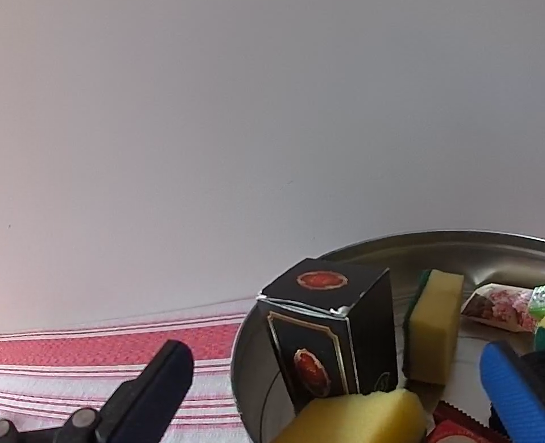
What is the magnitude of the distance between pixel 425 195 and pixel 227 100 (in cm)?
21.6

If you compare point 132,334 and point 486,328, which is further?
point 132,334

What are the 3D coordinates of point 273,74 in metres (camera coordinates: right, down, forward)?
(-0.003, -0.131, 0.295)

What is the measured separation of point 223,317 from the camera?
0.351m

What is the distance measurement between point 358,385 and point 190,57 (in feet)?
0.947

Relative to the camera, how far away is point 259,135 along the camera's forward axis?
311mm

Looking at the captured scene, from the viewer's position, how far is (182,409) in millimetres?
231

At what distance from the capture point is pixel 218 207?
1.085 feet

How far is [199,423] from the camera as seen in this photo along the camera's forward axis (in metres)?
0.216

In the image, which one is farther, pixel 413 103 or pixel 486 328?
pixel 413 103

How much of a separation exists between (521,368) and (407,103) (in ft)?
0.935

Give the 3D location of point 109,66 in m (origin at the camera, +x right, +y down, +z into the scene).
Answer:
(-0.161, -0.146, 0.285)

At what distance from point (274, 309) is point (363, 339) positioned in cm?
4.5

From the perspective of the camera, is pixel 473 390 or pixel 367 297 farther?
pixel 473 390

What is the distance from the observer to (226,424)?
0.696 ft

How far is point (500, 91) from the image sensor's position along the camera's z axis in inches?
11.78

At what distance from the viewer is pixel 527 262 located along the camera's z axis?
0.754ft

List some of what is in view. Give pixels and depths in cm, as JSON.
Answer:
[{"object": "black box", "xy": [329, 333], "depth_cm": 14.7}, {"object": "round metal tin", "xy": [255, 367], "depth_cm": 18.8}]
